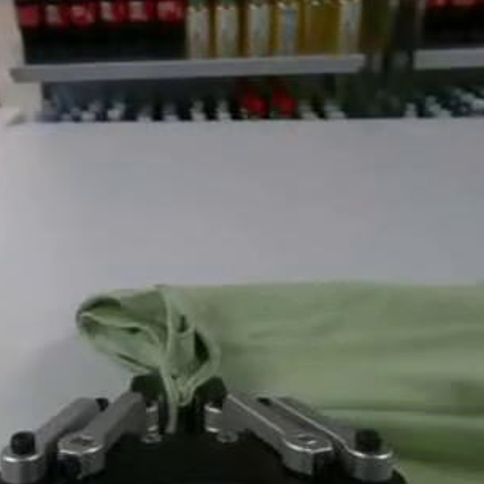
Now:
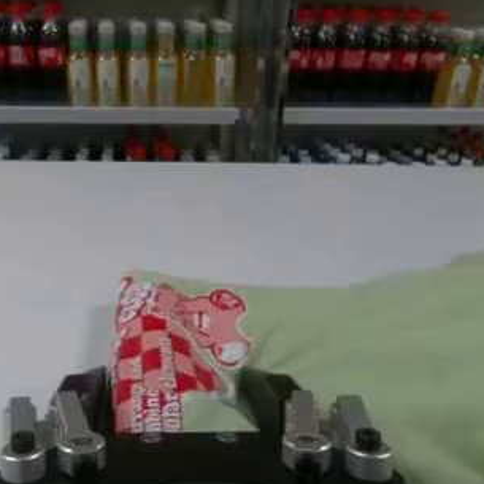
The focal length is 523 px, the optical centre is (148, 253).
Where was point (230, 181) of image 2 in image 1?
[398, 137]
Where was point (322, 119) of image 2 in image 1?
[458, 62]
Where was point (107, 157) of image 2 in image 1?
[222, 113]
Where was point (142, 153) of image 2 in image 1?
[258, 105]
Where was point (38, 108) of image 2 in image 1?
[158, 64]
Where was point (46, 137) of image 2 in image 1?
[159, 90]
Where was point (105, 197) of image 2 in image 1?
[277, 156]
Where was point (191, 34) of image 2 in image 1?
out of view
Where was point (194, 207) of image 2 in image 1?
[369, 164]
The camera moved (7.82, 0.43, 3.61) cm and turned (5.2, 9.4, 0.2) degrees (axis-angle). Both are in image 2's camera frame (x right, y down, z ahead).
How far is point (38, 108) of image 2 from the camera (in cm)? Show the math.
Match in image 1: (158, 64)
Lens distortion: small
With the camera's turn undone = (158, 64) rotated by (-5.2, -9.4, -0.2) degrees = (72, 115)
Disparity in x = 72 − 38 = 34 px
Pixels from centre = 72 − 148 = -76 px
Depth = (focal length × move right − pixels from centre × move ahead) / disparity = (523 × 7.82 − (-76) × 3.61) / 34 = (4089.86 − (-274.36)) / 34 = 4364.22 / 34 = 128.4 cm
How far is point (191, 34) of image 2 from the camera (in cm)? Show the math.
Match in image 1: out of view, so can't triangulate
Depth ≈ 130.1 cm
